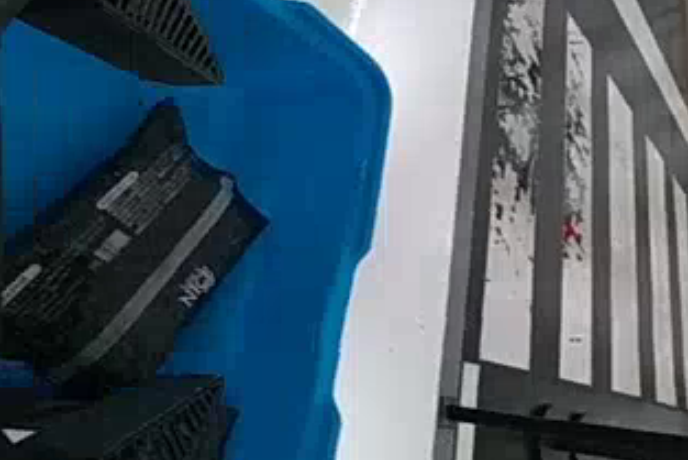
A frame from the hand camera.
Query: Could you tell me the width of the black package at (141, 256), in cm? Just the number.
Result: 7.6
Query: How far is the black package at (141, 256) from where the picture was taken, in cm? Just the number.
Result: 22.3
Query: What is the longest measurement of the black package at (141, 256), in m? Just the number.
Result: 0.121
